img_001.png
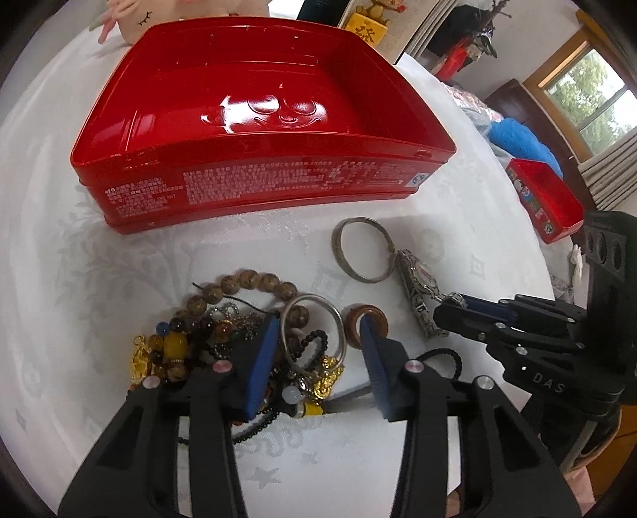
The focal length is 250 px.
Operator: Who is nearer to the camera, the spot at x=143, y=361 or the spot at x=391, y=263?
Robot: The spot at x=143, y=361
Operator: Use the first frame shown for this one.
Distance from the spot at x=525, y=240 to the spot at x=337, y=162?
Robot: Roughly 14.3 in
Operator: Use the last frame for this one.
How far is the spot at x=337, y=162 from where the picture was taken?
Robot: Roughly 5.1 in
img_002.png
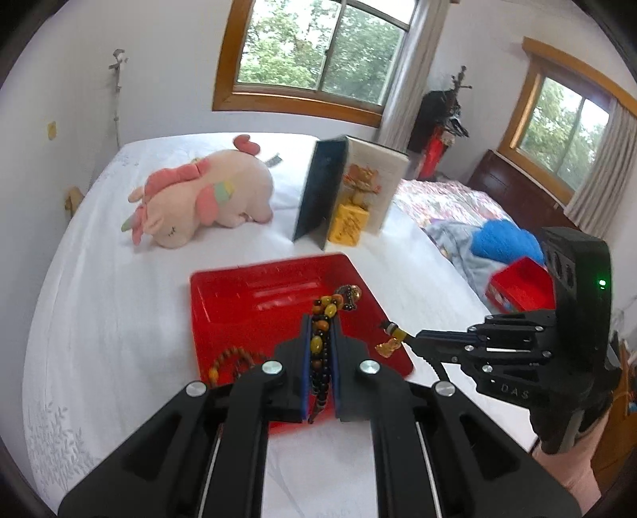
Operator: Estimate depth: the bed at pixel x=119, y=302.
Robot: Roughly 11.9 in
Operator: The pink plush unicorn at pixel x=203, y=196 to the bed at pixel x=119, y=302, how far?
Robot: Roughly 9.3 in
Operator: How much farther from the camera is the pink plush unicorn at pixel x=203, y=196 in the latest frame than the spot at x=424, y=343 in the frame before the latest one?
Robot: 8.2 in
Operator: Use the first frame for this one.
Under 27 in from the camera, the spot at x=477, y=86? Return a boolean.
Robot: False
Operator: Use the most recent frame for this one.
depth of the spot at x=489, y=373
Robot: Roughly 4.4 in
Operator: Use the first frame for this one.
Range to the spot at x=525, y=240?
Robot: Roughly 11.5 in
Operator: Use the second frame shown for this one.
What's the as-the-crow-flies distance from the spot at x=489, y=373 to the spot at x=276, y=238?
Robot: Roughly 17.7 in
